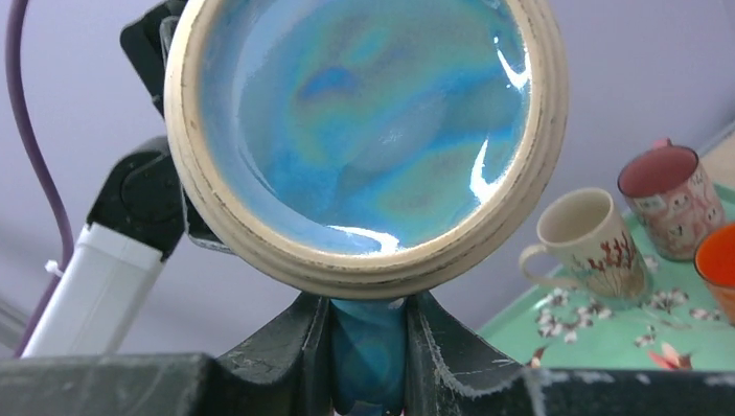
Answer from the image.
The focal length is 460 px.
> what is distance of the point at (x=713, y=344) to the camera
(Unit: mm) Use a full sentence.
In this image, the depth of the point at (x=713, y=344) is roughly 458 mm.
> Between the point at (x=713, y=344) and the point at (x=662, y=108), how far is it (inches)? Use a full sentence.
The Euclidean distance from the point at (x=662, y=108) to the point at (x=713, y=344) measures 15 in.
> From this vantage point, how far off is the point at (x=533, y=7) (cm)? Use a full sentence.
From the viewpoint of this photo, the point at (x=533, y=7) is 8 cm away.
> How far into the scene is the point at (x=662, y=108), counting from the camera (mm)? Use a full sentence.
The point at (x=662, y=108) is at a depth of 680 mm.
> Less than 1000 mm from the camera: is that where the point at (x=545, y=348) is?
yes
